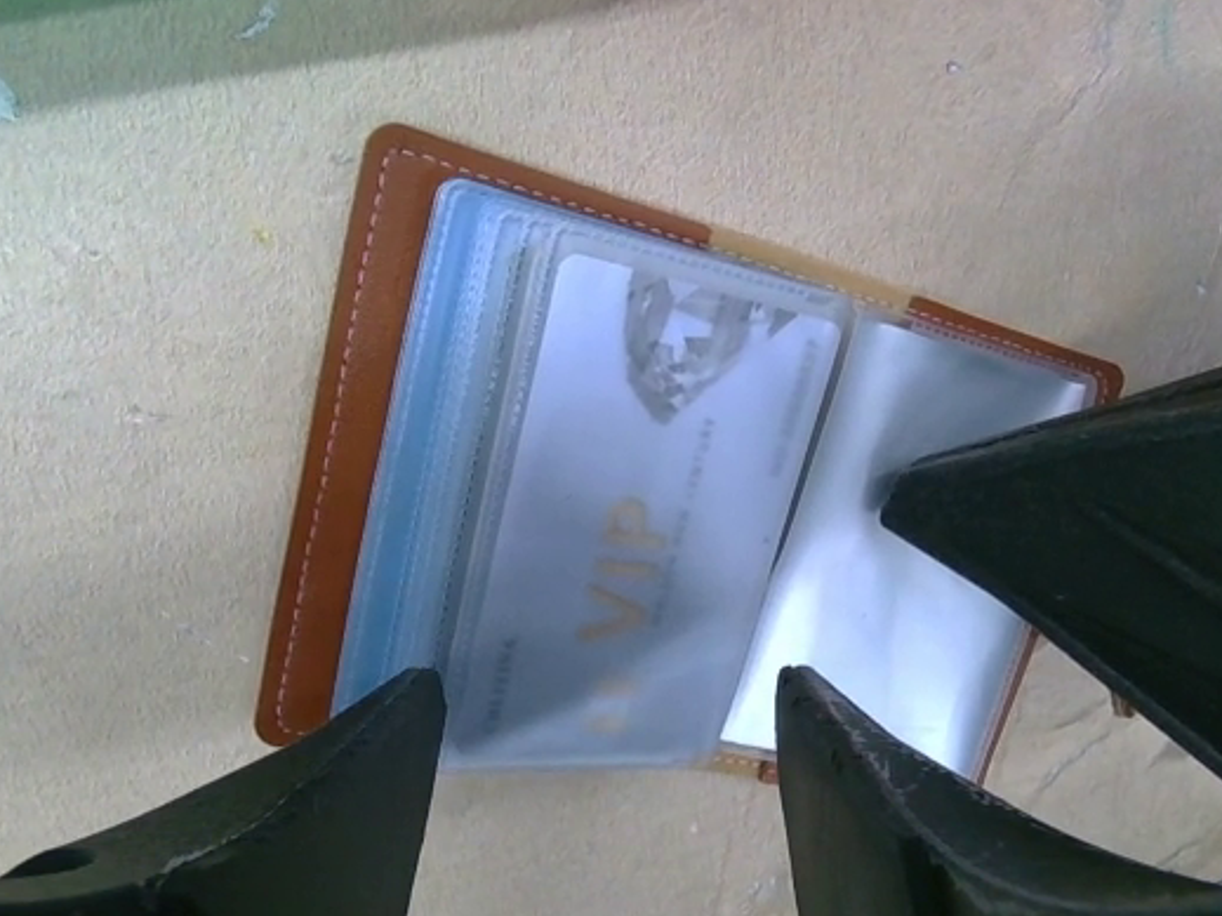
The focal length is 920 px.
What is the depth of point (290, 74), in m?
0.134
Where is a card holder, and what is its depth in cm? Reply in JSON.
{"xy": [547, 519], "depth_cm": 15.2}
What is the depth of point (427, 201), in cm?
14.4
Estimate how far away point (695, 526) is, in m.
0.162
